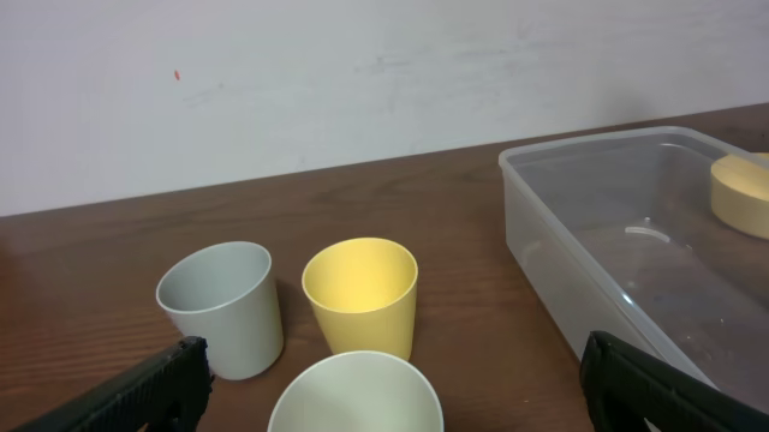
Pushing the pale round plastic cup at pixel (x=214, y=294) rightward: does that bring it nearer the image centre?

yes

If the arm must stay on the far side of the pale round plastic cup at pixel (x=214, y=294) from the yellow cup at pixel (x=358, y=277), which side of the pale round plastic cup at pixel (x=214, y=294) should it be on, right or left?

left

